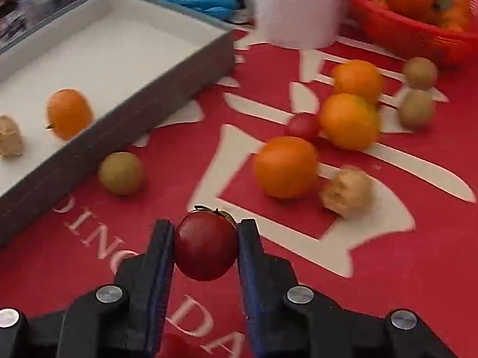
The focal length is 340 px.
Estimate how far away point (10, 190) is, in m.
0.171
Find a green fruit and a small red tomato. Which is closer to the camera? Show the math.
Green fruit: pixel (121, 173), depth ≈ 18.8 cm
Small red tomato: pixel (206, 246), depth ≈ 10.5 cm
Comparison: 10.5 < 18.8
Answer: small red tomato
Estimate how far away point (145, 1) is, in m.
0.320
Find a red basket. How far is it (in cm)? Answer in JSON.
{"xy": [473, 39], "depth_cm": 18.4}
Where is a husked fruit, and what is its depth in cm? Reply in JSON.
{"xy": [347, 193], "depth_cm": 15.7}
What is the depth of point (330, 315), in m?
0.067
